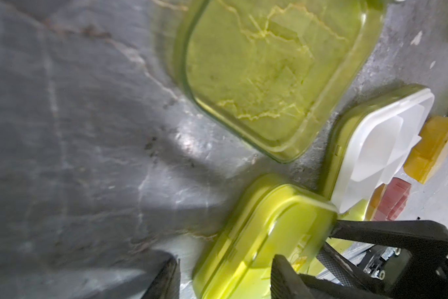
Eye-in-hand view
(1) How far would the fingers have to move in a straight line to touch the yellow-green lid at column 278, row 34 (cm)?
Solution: Looks like 9.0 centimeters.
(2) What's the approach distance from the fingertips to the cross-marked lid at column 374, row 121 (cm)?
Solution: 4.4 centimeters more.
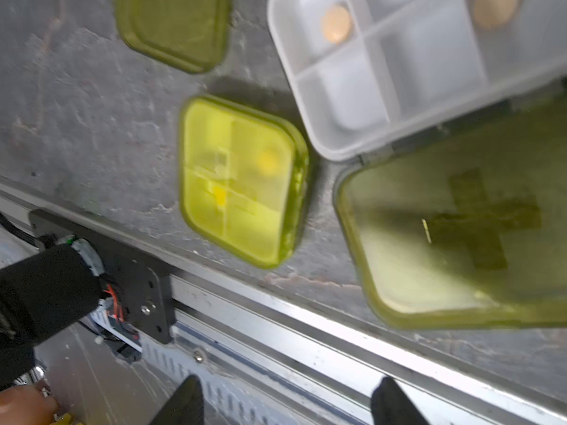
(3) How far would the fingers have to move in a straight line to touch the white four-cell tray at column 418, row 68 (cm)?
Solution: Looks like 10.5 centimeters.
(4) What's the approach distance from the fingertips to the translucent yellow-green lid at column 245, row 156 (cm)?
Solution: 7.4 centimeters more.
